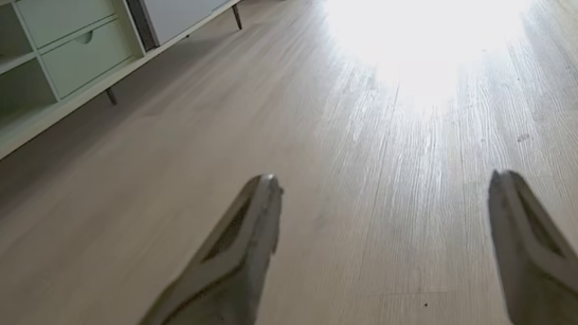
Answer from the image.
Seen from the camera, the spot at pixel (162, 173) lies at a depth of 1.5 meters.
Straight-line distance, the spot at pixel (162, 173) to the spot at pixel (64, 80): 0.4 meters.
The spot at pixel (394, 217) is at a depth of 1.0 meters.
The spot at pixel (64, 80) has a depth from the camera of 1.6 meters.
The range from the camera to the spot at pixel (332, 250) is 1.0 meters.
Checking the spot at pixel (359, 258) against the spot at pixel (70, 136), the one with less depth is the spot at pixel (359, 258).
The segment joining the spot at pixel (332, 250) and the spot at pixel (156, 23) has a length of 1.4 meters.
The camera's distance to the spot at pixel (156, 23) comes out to 2.0 meters.
